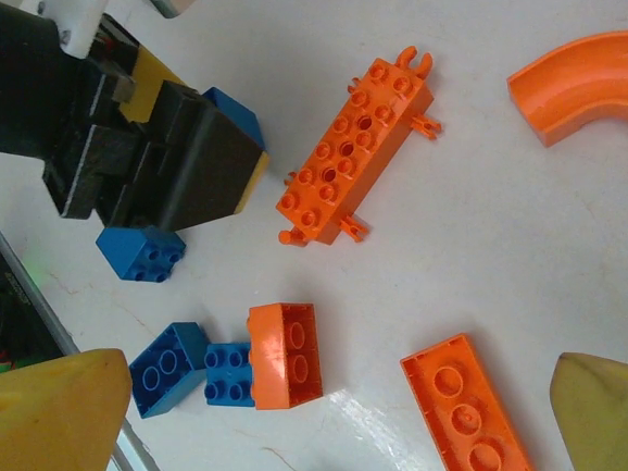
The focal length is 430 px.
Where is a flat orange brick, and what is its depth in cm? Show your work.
Location: (467, 405)
Opposite edges: (433, 438), (502, 404)
Size in pixels = √((502 - 433)² + (438 - 404)²) = 77 px
Real size ≈ 3.2 cm
Distance from the camera = focal length × real size / size in pixels = 430 × 3.2 / 77 = 17.9 cm
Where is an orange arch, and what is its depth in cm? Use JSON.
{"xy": [608, 84], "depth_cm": 17.4}
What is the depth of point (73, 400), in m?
0.077
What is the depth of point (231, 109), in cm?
24.4
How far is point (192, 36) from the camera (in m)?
0.319
